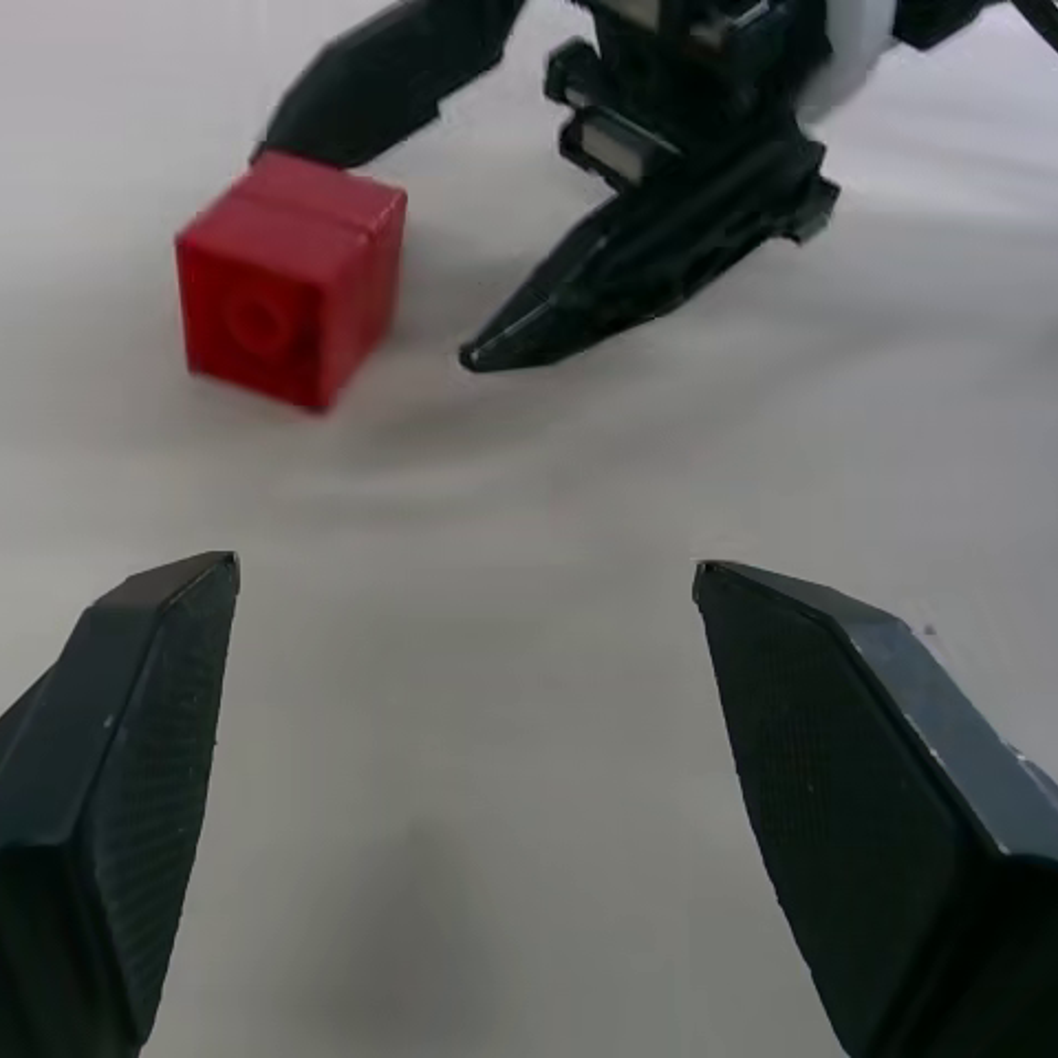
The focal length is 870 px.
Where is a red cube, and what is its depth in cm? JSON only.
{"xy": [287, 270], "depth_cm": 16.8}
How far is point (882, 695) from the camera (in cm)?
6.7
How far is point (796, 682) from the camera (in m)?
0.079
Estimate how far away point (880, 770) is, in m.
0.066
